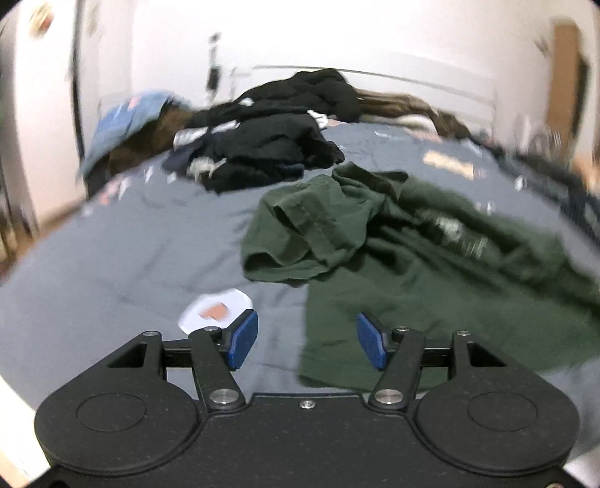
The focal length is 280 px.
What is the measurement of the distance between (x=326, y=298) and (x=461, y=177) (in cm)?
70.6

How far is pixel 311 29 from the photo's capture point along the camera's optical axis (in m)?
1.434

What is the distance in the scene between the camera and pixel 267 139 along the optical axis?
1.760ft

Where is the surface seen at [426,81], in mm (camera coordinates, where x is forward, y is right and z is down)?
(1513, 801, -1112)

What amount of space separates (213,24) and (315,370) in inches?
86.60

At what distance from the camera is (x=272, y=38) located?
148.7 centimetres

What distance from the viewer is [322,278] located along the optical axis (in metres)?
0.285

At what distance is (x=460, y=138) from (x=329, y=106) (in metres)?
0.762

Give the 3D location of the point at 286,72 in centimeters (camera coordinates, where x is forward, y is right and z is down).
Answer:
(159.3, -13.4, -115.4)

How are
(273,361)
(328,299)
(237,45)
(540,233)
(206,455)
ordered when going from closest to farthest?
1. (206,455)
2. (273,361)
3. (328,299)
4. (540,233)
5. (237,45)

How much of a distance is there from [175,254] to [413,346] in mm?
318

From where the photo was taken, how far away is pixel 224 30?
1473 millimetres

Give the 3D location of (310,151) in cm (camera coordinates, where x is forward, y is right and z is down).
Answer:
(60.6, 0.7, -21.7)

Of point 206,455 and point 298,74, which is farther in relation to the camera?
point 298,74

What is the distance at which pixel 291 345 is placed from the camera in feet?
0.758

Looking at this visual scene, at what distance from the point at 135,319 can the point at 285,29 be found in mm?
1948

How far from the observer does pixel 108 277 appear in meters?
0.279

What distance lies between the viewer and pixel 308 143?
592 millimetres

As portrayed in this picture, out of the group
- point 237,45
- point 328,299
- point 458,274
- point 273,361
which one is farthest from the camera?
point 237,45

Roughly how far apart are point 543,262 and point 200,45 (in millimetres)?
2232

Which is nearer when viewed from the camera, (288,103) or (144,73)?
(288,103)

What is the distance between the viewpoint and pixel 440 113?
53.87 inches

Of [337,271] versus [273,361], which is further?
[337,271]
